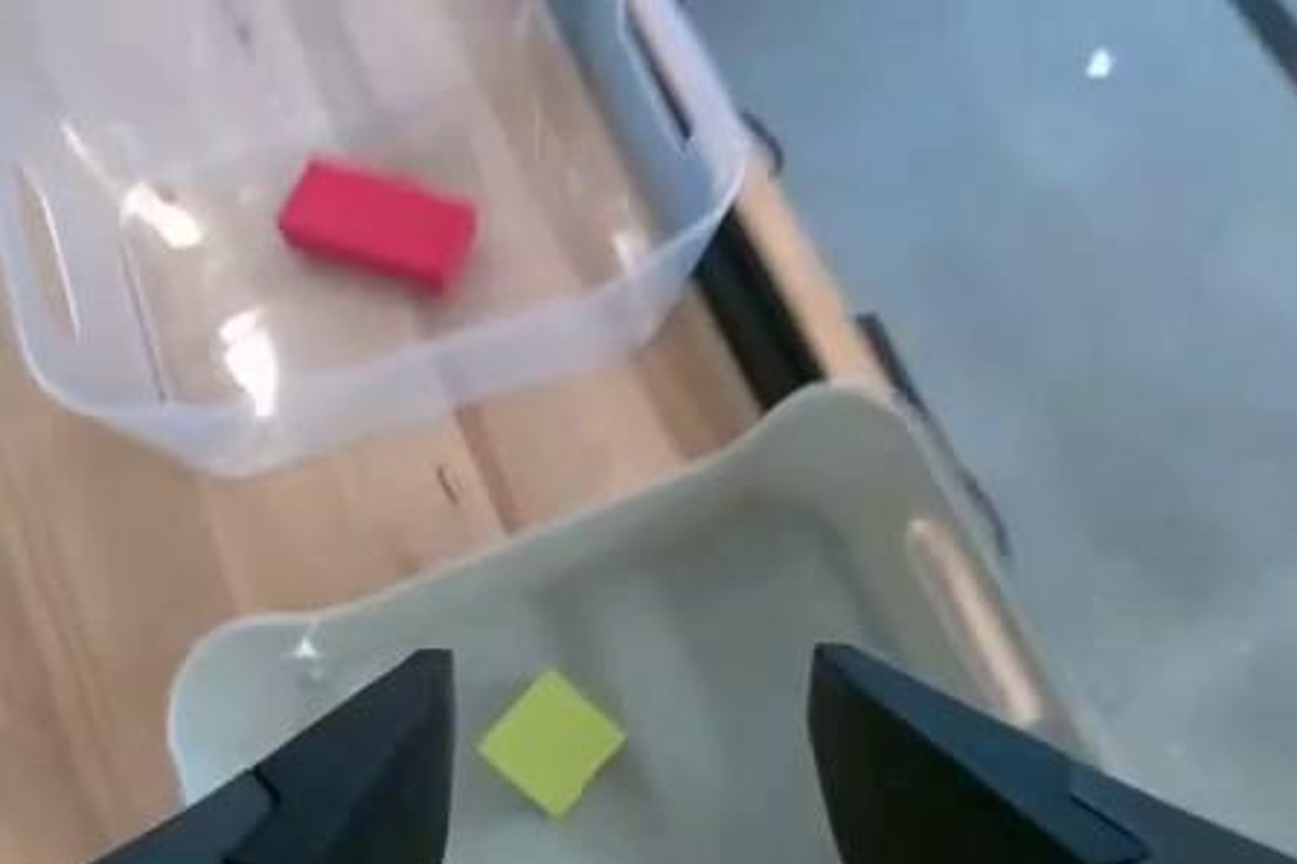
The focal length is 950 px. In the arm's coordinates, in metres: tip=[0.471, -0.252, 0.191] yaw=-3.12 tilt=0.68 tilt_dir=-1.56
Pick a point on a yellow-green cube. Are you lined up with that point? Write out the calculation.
Yellow-green cube: pixel (551, 743)
Spot straight below the gripper: (586, 773)
Error right in the image ~ -0.010 m
Error up in the image ~ 0.008 m
Image right, in the arm's axes = (cos(yaw), sin(yaw)) = (cos(-3.12), sin(-3.12)) = (-1.000, -0.022)
Image up, in the arm's axes = (-sin(yaw), cos(yaw)) = (0.022, -1.000)
Move = error right * image right + error up * image up = -0.010 * (-1.000, -0.022) + 0.008 * (0.022, -1.000) = (0.010, -0.008) m
New position = tip + move = (0.471, -0.252) + (0.010, -0.008) = (0.481, -0.260) m
Length of the move = sqrt(0.010**2 + (-0.008)**2) = 0.013 m
Lined up (within 0.02 m)? 0.013 < 0.02, so yes
